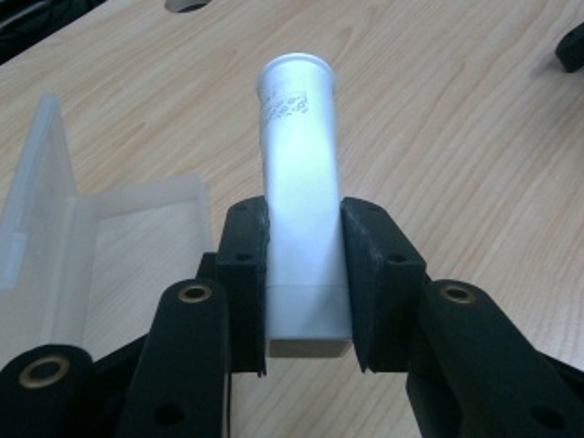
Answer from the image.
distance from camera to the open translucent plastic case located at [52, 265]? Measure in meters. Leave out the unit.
0.181
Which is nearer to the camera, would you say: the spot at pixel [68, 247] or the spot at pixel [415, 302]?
spot at pixel [415, 302]
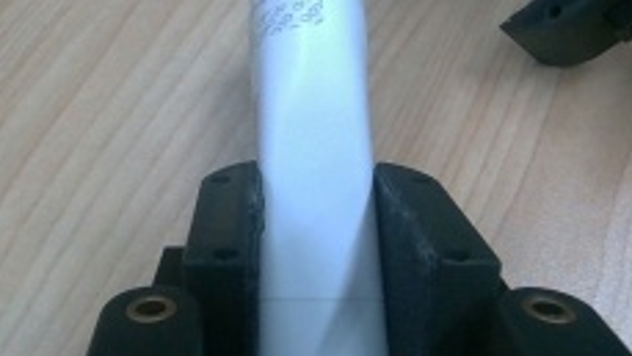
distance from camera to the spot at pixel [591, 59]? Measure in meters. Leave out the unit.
0.157
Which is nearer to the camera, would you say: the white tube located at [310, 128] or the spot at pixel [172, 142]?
white tube located at [310, 128]
